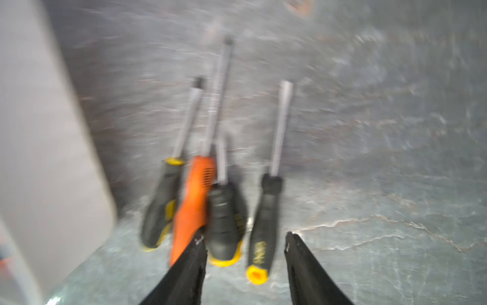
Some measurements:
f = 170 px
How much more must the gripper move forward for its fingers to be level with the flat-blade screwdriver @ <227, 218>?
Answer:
around 1.6 in
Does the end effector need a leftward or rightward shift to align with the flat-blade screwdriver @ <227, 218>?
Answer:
left
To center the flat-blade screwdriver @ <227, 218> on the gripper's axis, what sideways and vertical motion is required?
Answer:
left by 0.6 in and down by 0.9 in
